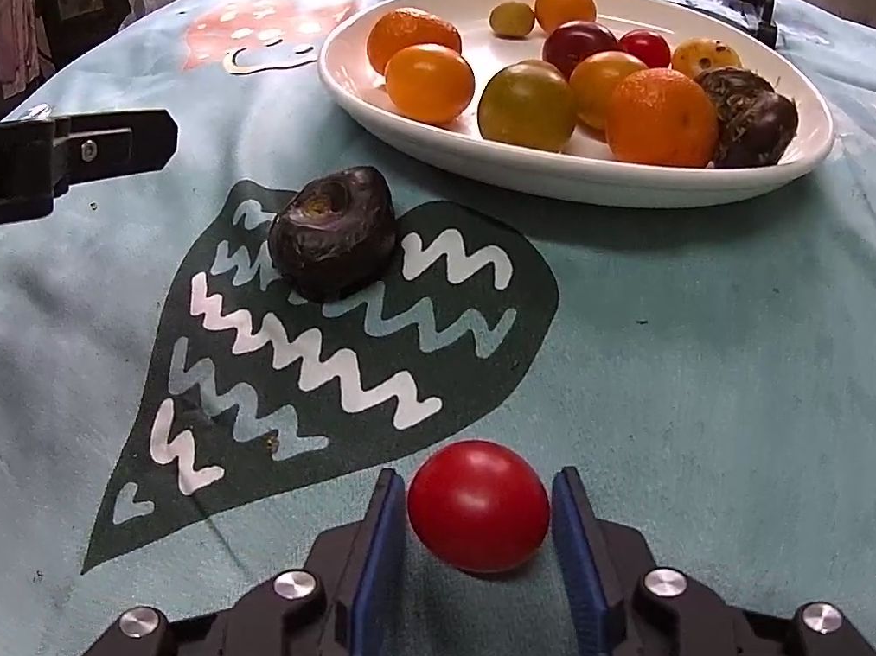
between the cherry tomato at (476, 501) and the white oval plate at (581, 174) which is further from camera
the white oval plate
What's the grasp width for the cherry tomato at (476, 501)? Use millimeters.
31 mm
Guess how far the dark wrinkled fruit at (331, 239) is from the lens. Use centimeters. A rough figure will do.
16 cm
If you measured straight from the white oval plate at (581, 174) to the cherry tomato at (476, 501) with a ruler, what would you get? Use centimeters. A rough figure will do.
10 cm
